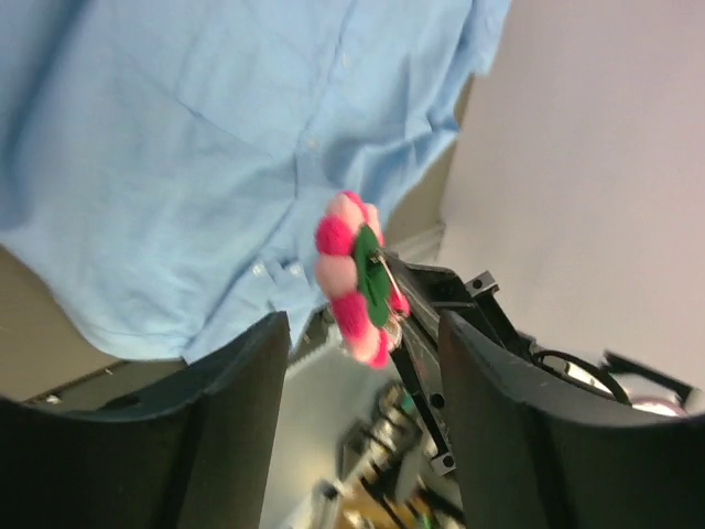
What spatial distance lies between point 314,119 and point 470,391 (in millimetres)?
368

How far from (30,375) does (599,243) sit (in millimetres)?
772

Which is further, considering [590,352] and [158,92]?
[590,352]

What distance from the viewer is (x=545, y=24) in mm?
687

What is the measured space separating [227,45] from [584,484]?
0.332 m

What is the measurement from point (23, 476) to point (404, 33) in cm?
54.6

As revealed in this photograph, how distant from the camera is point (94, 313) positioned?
270 mm

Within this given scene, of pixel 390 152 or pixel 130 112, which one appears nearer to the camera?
pixel 130 112

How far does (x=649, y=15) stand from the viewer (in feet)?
2.028

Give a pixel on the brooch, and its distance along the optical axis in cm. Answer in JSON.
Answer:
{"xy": [359, 281], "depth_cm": 15.8}

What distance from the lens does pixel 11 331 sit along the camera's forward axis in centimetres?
26.0

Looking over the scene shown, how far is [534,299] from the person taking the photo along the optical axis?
805 millimetres

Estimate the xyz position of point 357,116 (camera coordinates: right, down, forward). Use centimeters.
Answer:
(-0.1, -16.5, 47.7)

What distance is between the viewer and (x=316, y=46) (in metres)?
0.383

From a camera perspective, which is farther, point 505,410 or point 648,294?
point 648,294

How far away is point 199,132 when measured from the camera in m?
0.306

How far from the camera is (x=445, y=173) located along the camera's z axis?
77.9 centimetres

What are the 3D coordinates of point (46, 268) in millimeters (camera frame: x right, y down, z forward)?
(-170, 2, 232)
